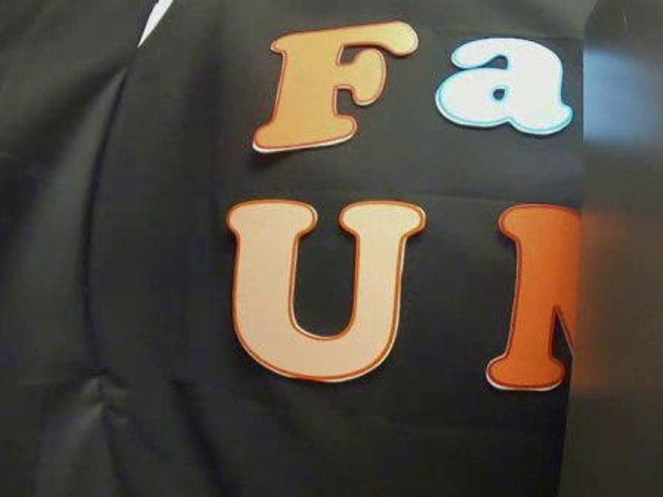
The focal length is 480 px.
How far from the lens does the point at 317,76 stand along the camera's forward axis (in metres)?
0.824

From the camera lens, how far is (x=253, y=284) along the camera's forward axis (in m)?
0.754

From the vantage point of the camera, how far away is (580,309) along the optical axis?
19.36 inches

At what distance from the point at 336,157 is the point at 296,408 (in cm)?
46.0

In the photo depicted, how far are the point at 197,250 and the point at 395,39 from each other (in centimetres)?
55.4

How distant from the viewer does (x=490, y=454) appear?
0.611 metres

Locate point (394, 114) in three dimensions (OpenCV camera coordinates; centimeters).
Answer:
(9.4, -26.1, 78.2)

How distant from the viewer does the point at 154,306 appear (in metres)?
0.794

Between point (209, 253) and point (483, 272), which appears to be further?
point (209, 253)

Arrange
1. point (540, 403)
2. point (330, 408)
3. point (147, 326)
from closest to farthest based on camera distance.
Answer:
point (540, 403) → point (330, 408) → point (147, 326)

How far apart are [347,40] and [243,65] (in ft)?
0.661

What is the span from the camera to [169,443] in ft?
2.447

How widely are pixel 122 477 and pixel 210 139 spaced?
2.233 ft

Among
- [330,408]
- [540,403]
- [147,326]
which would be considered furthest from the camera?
[147,326]

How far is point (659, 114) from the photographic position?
301mm

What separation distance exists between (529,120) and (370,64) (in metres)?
0.308

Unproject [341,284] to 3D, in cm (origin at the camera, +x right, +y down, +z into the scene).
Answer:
(1.4, 6.2, 72.5)

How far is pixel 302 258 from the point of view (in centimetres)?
74.9

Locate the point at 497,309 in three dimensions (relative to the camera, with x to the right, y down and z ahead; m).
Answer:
(0.242, 0.101, 0.653)

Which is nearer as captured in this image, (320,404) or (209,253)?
(320,404)

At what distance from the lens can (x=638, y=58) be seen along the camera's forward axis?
35.0cm

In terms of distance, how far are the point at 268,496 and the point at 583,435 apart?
21.58 inches

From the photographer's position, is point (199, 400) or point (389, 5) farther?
point (389, 5)
